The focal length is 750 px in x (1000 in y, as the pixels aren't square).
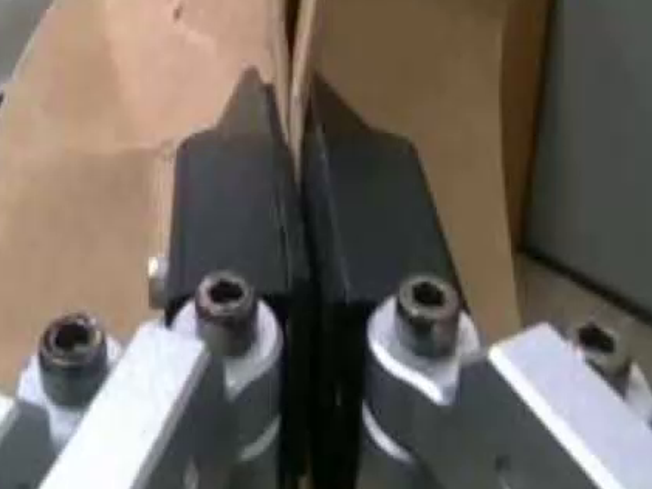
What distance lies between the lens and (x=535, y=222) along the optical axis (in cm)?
139.8

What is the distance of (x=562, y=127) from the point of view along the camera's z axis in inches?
51.31

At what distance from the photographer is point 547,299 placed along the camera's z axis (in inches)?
51.61

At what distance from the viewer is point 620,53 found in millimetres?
1203
